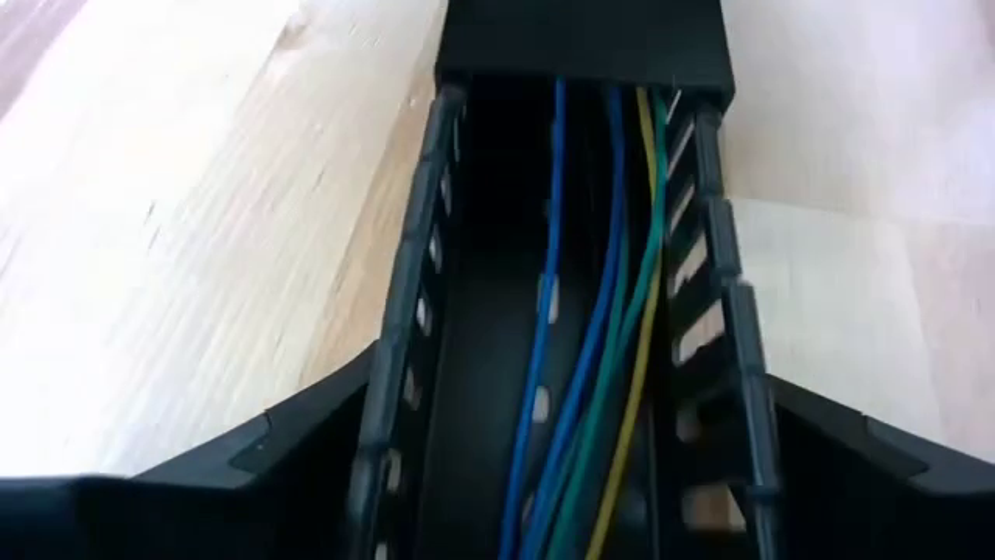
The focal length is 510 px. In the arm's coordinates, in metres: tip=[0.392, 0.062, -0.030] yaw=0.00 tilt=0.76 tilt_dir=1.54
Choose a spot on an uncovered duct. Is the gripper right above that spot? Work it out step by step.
Uncovered duct: pixel (408, 311)
Where the gripper would land: (545, 378)
Error right in the picture: about -0.025 m
Error up in the picture: about 0.001 m
Picture right, in the arm's axes = (cos(yaw), sin(yaw)) = (cos(0.00), sin(0.00)) = (1.000, 0.000)
Picture up, in the arm's axes = (-sin(yaw), cos(yaw)) = (0.000, 1.000)
Move = error right * picture right + error up * picture up = -0.025 * (1.000, 0.000) + 0.001 * (0.000, 1.000) = (-0.025, 0.001) m
Goal = tip + move = (0.392, 0.062) + (-0.025, 0.001) = (0.367, 0.063) m
Length of the move = sqrt((-0.025)^2 + 0.001^2) = 0.025 m
Lined up (within 0.02 m)? 0.025 >= 0.02, so no
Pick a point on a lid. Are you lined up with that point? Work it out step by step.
Lid: pixel (583, 45)
Where the gripper would land: (545, 378)
Error right in the picture: about 0.005 m
Error up in the picture: about 0.054 m
Picture right, in the arm's axes = (cos(yaw), sin(yaw)) = (cos(0.00), sin(0.00)) = (1.000, 0.000)
Picture up, in the arm's axes = (-sin(yaw), cos(yaw)) = (0.000, 1.000)
Move = error right * picture right + error up * picture up = 0.005 * (1.000, 0.000) + 0.054 * (0.000, 1.000) = (0.005, 0.054) m
Goal = tip + move = (0.392, 0.062) + (0.005, 0.054) = (0.397, 0.116) m
Length of the move = sqrt(0.005^2 + 0.054^2) = 0.054 m
Lined up (within 0.02 m)? 0.054 >= 0.02, so no
